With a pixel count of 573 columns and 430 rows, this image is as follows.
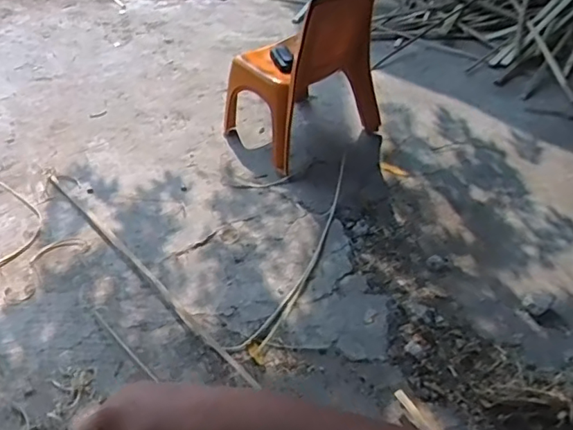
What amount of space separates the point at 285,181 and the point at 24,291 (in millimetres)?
710

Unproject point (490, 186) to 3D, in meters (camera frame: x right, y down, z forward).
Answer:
(0.582, -0.084, 1.690)

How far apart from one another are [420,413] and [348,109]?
3.633ft

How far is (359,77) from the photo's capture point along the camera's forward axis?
5.445 feet

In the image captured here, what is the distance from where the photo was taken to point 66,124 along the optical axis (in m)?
1.651

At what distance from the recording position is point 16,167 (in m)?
1.449

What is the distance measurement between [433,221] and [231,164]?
55.1 cm

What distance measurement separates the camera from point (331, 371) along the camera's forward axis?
3.449 ft

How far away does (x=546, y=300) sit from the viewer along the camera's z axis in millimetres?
1321

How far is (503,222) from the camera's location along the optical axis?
155.3 cm

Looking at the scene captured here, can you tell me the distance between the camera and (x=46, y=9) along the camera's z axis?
2.504 metres

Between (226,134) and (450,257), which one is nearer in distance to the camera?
(450,257)

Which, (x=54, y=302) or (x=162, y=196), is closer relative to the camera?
(x=54, y=302)

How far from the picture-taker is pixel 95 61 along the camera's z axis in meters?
2.019

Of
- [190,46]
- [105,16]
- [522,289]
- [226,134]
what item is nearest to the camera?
[522,289]

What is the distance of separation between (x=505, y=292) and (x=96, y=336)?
2.977 ft

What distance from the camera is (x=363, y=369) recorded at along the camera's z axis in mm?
1061

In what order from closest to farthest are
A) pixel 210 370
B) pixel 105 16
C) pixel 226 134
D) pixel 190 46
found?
pixel 210 370 → pixel 226 134 → pixel 190 46 → pixel 105 16

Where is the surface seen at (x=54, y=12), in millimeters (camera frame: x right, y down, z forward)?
(-1095, -959, 2474)

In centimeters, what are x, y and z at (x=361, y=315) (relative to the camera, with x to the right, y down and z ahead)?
(14.8, 20.4, 115.9)

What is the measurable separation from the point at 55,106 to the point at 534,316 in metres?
1.481

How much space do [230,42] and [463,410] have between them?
168.8 cm

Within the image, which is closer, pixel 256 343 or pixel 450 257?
pixel 256 343
